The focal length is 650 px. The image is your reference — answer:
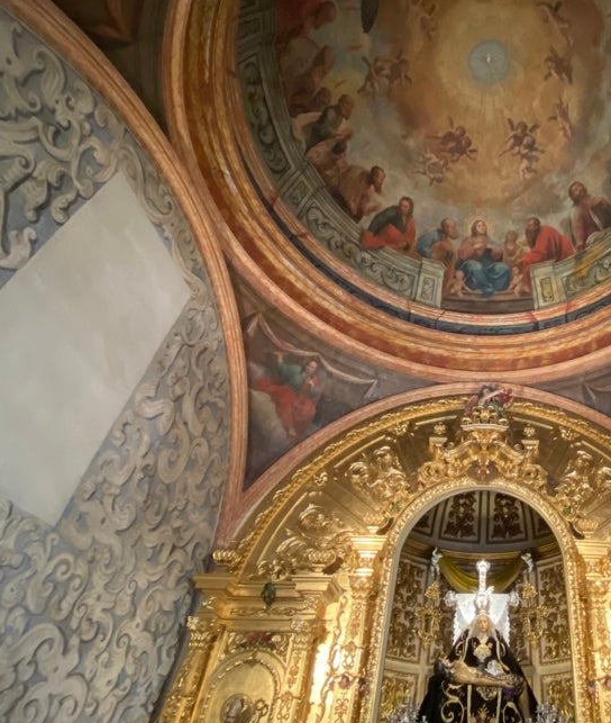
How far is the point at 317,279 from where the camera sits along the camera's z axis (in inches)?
398

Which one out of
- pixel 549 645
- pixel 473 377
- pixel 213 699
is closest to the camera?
pixel 213 699

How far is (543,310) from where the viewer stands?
10.7 metres

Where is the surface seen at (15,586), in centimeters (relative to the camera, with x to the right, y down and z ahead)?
(-284, 219, 615)

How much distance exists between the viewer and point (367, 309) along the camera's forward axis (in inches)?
411

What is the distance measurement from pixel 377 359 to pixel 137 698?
5936mm

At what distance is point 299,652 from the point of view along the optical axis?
25.4 feet

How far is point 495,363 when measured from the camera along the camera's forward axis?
35.0 feet

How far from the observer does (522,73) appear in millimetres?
10598

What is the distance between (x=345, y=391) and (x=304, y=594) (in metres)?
3.46

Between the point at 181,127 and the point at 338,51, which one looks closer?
the point at 181,127

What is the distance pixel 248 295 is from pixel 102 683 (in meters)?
5.46

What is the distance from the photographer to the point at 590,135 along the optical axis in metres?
10.5

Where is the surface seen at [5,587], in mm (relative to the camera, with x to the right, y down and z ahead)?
(-2886, 2169, 6041)

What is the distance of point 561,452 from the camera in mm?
9888

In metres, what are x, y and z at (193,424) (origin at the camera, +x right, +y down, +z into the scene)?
(-1.56, 0.88, 8.91)

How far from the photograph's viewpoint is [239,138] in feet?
30.4

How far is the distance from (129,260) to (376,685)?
18.8 ft

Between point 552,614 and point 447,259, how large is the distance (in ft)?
19.1

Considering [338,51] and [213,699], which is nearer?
[213,699]

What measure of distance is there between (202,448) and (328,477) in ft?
6.72

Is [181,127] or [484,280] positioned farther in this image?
[484,280]

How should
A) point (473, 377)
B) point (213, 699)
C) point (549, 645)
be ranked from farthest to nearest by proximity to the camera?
point (473, 377), point (549, 645), point (213, 699)
